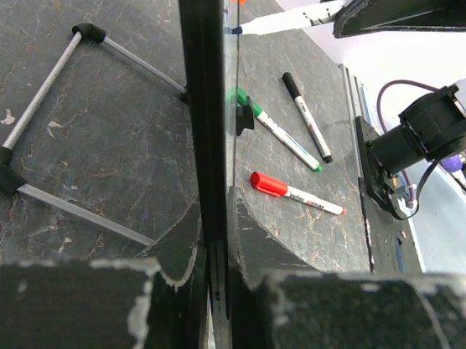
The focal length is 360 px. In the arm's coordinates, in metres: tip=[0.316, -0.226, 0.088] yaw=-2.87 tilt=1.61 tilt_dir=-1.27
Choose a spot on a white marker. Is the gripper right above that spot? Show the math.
White marker: pixel (287, 79)
Spot straight below the gripper: (125, 266)
Error right in the image ≈ 0.185 m
Error up in the image ≈ 0.325 m
Image right, in the arm's axes = (cos(yaw), sin(yaw)) = (cos(-2.87), sin(-2.87)) = (-0.963, -0.268)
Image up, in the arm's axes = (-sin(yaw), cos(yaw)) = (0.268, -0.963)
Move = error right * image right + error up * image up = 0.185 * (-0.963, -0.268) + 0.325 * (0.268, -0.963) = (-0.091, -0.363) m
Goal = tip + move = (0.316, -0.226) + (-0.091, -0.363) = (0.225, -0.589) m
Distance to move = sqrt((-0.091)^2 + (-0.363)^2) = 0.374 m
Lined up (within 0.02 m)? 0.374 >= 0.02, so no
